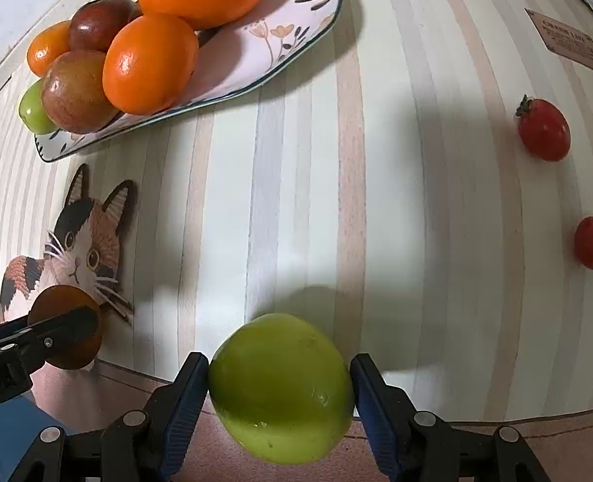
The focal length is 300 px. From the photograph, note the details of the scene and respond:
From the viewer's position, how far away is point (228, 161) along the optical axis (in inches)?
6.13

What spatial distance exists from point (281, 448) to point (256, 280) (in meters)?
0.078

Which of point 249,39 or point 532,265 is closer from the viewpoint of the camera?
point 532,265

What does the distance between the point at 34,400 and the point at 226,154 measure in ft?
1.023

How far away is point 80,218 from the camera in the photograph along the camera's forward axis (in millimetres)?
185

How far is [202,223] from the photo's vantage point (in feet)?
0.509

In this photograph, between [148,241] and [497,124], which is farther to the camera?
[148,241]

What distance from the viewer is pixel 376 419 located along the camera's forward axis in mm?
76

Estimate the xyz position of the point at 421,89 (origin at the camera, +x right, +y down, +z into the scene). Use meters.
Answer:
(0.065, -0.080, 0.135)

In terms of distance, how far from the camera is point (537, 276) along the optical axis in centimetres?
10.9

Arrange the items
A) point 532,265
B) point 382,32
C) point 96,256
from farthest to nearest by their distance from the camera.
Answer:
point 96,256
point 382,32
point 532,265

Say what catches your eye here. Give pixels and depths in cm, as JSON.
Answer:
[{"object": "plate", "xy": [280, 41], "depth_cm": 14.9}, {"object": "green apple", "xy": [280, 387], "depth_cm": 8.8}]

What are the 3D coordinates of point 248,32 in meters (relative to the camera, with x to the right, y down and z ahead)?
(-0.027, -0.133, 0.157)

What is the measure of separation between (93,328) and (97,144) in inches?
5.71

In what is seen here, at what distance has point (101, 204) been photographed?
0.180 metres

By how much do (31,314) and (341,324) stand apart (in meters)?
0.172

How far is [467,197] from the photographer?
0.123m

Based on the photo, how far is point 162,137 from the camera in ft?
0.561
